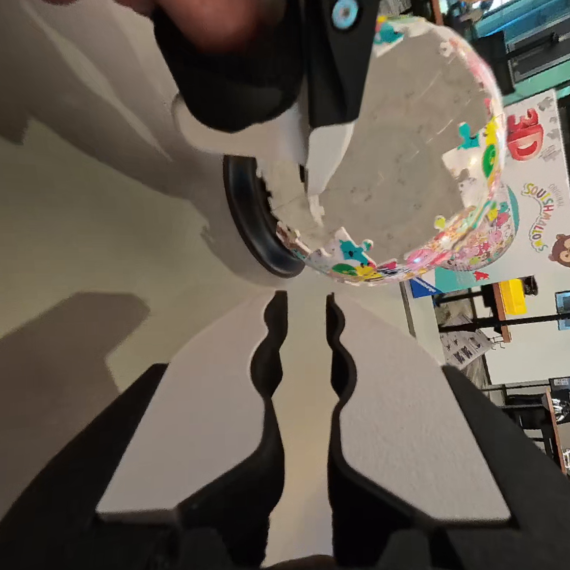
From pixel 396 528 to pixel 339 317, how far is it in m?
0.059

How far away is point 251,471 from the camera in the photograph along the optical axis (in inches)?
2.60

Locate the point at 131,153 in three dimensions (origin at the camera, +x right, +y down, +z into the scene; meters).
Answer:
(-0.061, -0.051, 0.173)

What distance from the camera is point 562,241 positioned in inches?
17.09

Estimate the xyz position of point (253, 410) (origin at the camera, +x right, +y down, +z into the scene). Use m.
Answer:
(-0.006, 0.026, 0.079)

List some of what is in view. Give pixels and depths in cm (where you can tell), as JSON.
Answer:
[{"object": "ball", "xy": [398, 142], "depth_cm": 17.0}, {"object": "black ring stand", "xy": [250, 214]}]

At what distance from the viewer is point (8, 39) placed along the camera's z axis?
0.465ft

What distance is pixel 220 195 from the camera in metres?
0.217

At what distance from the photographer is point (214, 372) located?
0.090m

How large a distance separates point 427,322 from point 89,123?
516 millimetres

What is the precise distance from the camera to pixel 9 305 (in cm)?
11.9

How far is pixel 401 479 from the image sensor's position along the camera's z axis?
0.064 m

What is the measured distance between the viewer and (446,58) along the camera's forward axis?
0.168 metres
